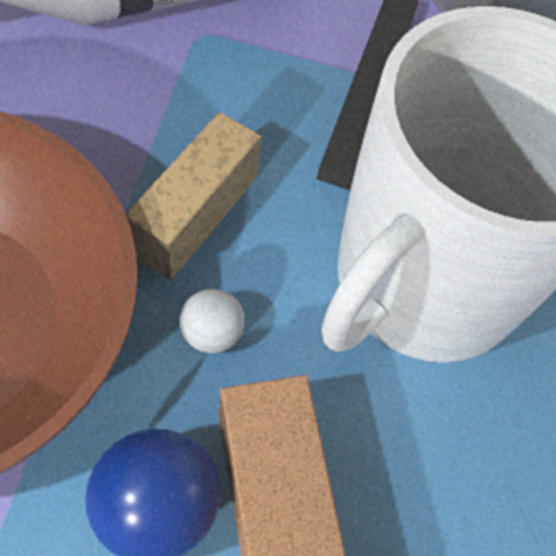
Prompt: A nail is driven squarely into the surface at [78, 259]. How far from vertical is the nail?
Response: 40°

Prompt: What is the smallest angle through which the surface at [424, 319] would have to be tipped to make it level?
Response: 88°

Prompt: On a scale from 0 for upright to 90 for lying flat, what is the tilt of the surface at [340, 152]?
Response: 90°

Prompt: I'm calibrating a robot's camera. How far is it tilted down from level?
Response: 62°

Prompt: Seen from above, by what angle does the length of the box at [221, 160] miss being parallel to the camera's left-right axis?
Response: 58°

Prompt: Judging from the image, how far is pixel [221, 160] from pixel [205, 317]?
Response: 7 cm

